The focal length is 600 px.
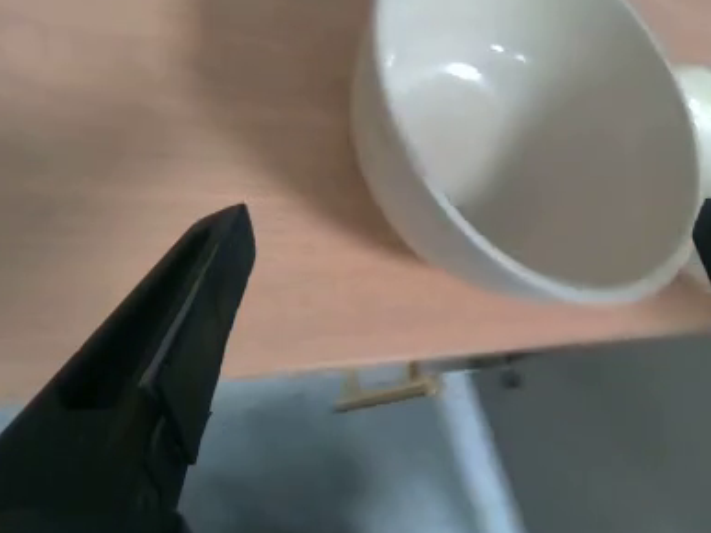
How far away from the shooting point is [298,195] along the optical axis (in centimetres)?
21.0

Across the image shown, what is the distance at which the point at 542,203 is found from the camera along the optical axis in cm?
24.7

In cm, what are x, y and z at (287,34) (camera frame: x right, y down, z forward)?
(-2.6, -8.9, 23.1)

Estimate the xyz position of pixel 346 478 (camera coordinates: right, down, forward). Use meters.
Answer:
(-0.012, 0.342, 0.985)

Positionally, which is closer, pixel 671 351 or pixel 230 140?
pixel 230 140

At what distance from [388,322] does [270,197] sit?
0.058m

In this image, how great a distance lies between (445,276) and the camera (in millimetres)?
225

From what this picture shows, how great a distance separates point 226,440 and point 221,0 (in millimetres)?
794

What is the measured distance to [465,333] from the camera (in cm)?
22.1

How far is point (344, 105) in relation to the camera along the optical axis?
232 millimetres

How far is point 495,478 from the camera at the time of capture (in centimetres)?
109.7

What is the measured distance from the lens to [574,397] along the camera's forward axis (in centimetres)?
79.5

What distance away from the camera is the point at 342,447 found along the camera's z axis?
99.0 centimetres

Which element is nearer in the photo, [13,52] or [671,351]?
[13,52]

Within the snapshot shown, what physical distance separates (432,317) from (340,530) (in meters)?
0.850

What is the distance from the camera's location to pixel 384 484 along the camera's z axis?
3.311 feet

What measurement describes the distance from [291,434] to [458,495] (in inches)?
13.17

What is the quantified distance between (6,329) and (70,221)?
3.3 cm

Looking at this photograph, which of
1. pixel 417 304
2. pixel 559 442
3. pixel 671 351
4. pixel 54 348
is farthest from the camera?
pixel 559 442

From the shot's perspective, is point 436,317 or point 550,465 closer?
point 436,317

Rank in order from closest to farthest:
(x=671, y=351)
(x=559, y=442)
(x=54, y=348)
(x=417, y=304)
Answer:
1. (x=54, y=348)
2. (x=417, y=304)
3. (x=671, y=351)
4. (x=559, y=442)

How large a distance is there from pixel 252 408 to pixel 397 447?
261mm

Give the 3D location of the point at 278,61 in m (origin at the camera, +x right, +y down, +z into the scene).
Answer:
(-0.028, -0.076, 0.226)
